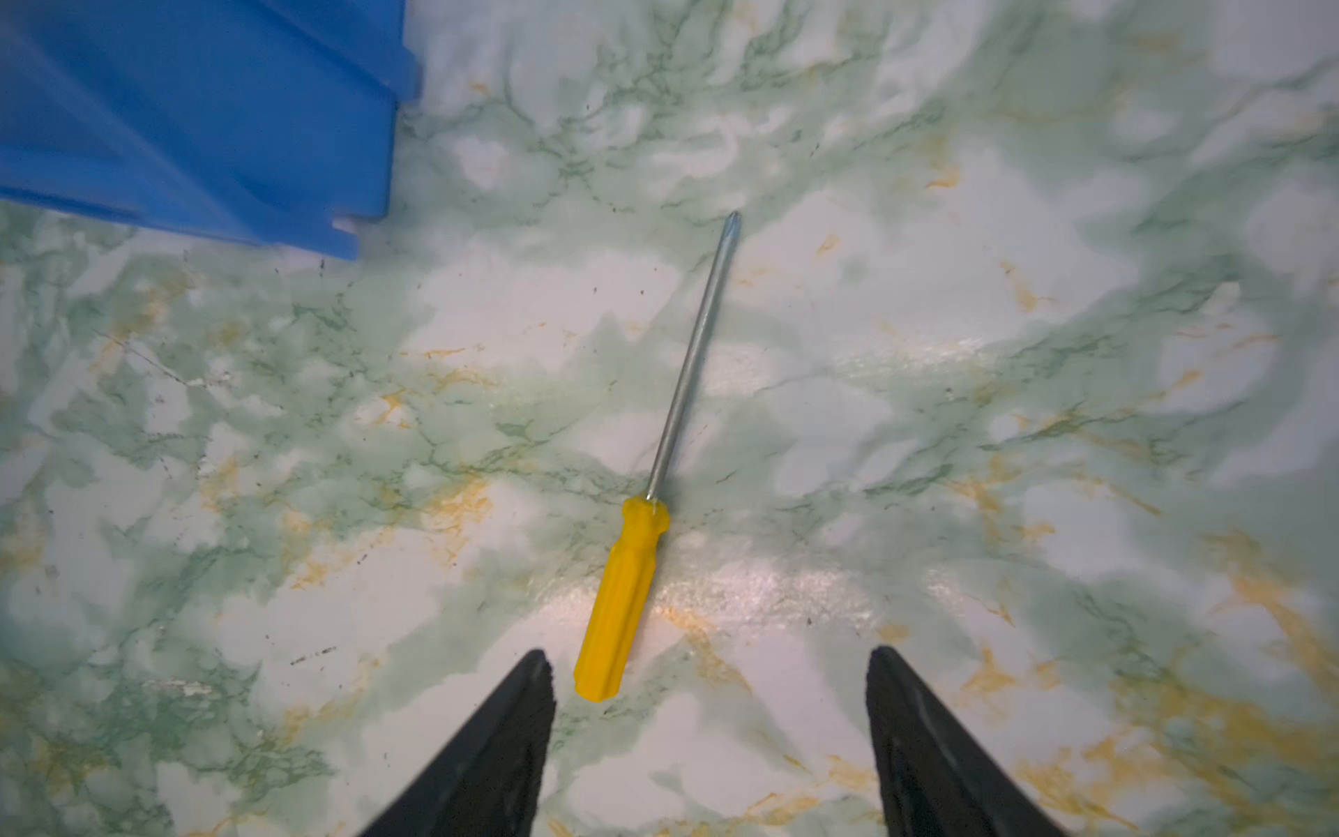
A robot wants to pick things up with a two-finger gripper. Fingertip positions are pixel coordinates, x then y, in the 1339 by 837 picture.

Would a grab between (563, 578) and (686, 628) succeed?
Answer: Yes

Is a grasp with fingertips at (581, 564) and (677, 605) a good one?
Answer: Yes

